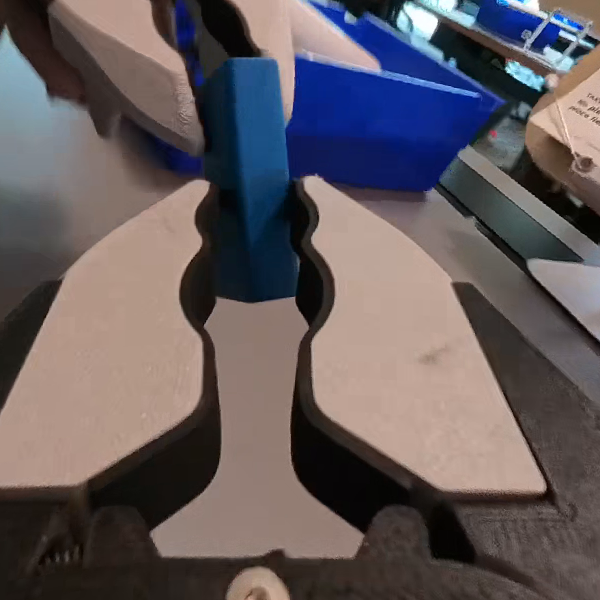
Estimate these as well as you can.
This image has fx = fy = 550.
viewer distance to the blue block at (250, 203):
13.1 cm.
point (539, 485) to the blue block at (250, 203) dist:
8.5 cm.
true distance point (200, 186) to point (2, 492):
7.2 cm.
